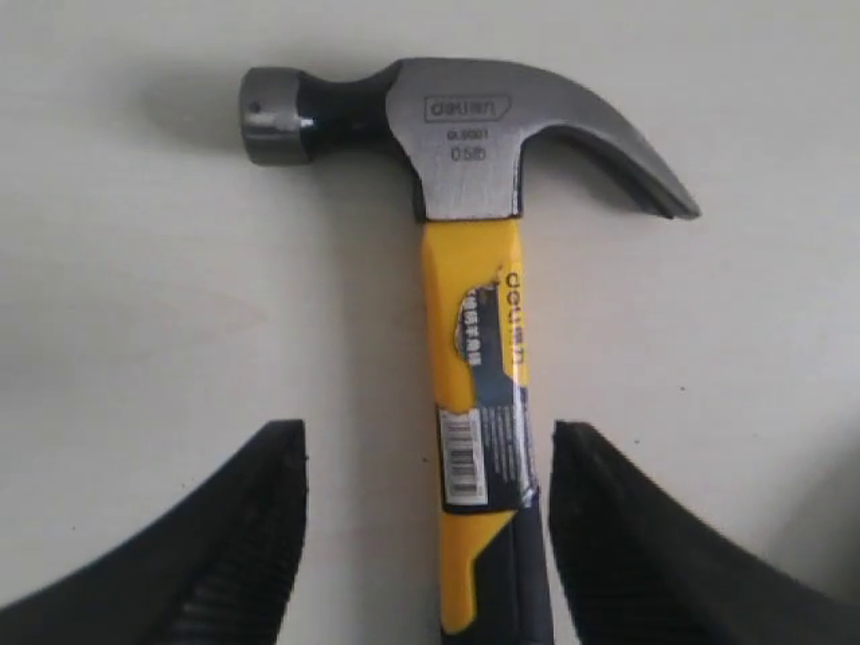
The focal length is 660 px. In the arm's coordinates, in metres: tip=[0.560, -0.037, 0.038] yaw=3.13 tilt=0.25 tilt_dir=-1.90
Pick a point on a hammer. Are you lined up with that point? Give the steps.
Hammer: at (469, 268)
Going straight down, the gripper lands at: (416, 385)
Error right in the image ≈ 0.012 m
Error up in the image ≈ 0.033 m
Image right, in the arm's axes = (cos(yaw), sin(yaw)) = (cos(3.13), sin(3.13)) = (-1.000, 0.012)
Image up, in the arm's axes = (-sin(yaw), cos(yaw)) = (-0.012, -1.000)
Move = error right × image right + error up × image up = 0.012 × (-1.000, 0.012) + 0.033 × (-0.012, -1.000) = (-0.012, -0.033) m
Goal = tip + move = (0.560, -0.037) + (-0.012, -0.033) = (0.548, -0.070) m
Distance to move = √((-0.012)² + (-0.033)²) = 0.035 m
Lined up (within 0.02 m)? 0.035 ≥ 0.02, so no
